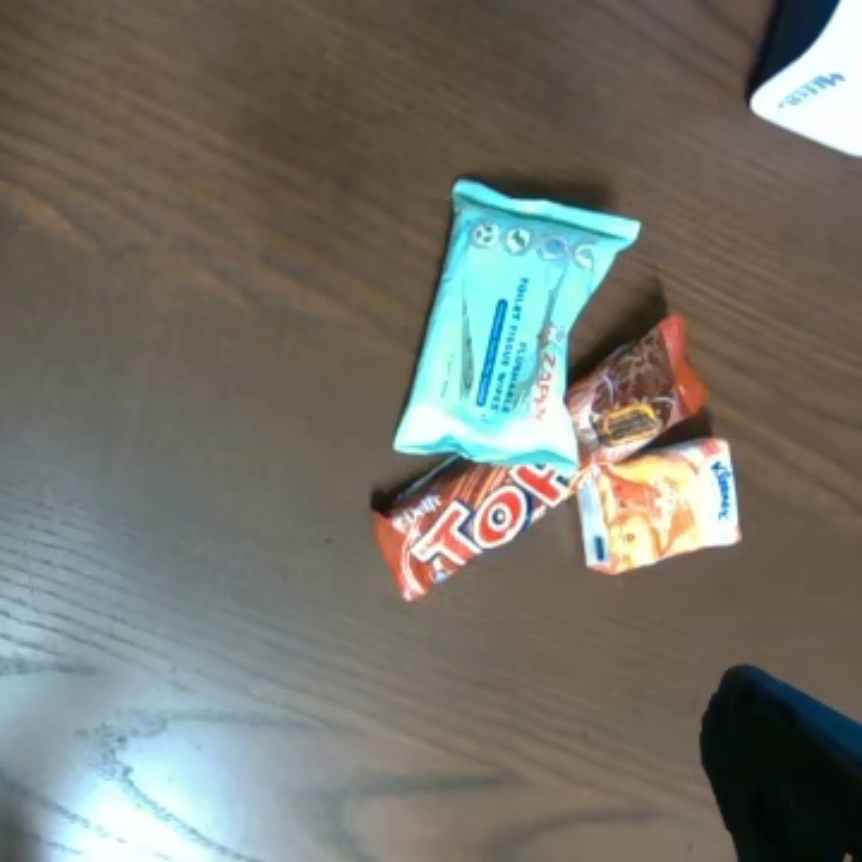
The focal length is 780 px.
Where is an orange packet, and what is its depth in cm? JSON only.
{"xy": [662, 506], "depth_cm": 37.2}
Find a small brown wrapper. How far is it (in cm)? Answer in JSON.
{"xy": [630, 391], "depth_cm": 36.6}
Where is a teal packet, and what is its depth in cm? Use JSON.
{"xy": [506, 319], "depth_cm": 34.9}
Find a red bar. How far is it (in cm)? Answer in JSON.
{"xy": [482, 523], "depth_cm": 36.3}
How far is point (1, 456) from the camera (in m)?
0.347
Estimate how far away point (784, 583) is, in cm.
42.3
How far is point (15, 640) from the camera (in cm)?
35.4
